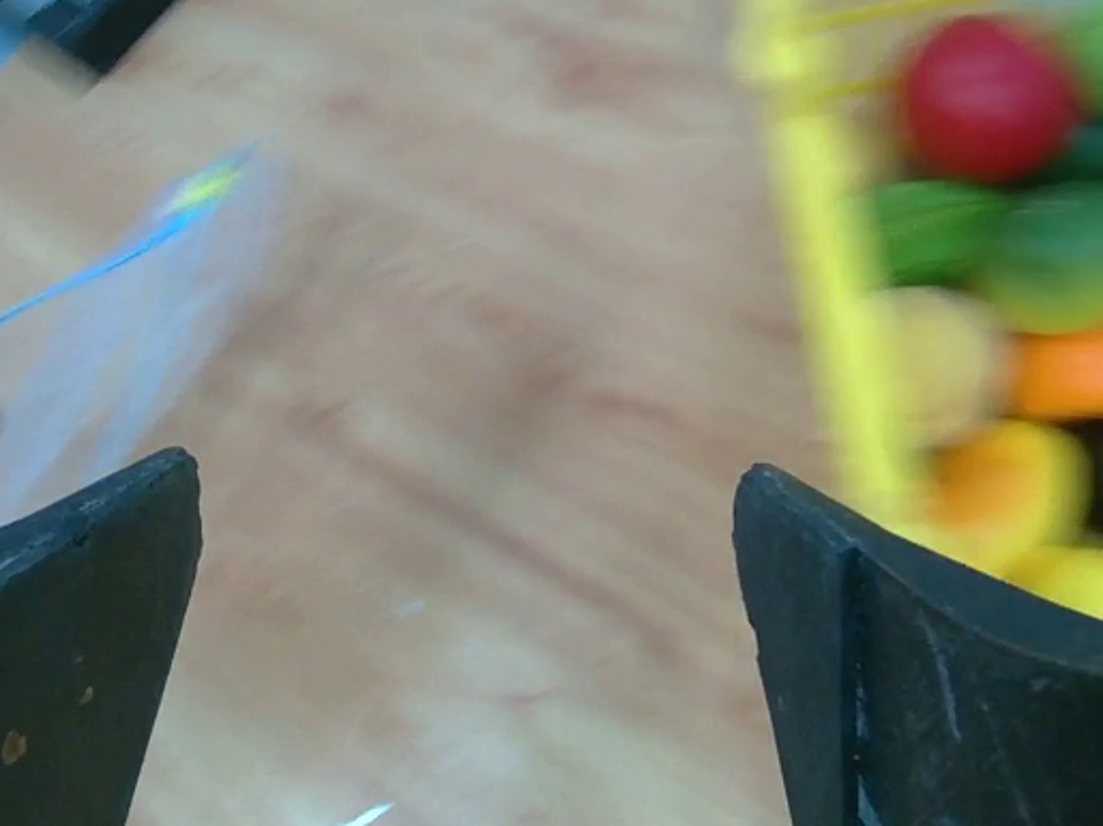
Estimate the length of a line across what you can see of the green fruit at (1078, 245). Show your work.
True size ≈ 6.5 cm
Opposite edges: (1078, 183), (1078, 331)
Size in pixels = 331 − 183 = 148 px
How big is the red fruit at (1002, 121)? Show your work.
True size ≈ 7.4 cm
Opposite edges: (925, 44), (1045, 164)
Size in pixels = √((1045 − 925)² + (164 − 44)²) = 170 px
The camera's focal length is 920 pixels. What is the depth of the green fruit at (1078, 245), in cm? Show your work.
Depth = focal length × true size / size in pixels = 920 × 6.5 / 148 = 40.4 cm
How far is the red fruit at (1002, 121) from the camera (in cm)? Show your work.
Depth = focal length × true size / size in pixels = 920 × 7.4 / 170 = 40.0 cm
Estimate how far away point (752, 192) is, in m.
0.54
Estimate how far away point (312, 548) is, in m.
0.51
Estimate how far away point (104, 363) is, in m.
0.59
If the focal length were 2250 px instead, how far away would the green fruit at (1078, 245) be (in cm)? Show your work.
Depth = focal length × true size / size in pixels = 2250 × 6.5 / 148 = 98.8 cm
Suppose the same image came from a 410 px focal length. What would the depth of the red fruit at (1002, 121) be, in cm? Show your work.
Depth = focal length × true size / size in pixels = 410 × 7.4 / 170 = 17.8 cm
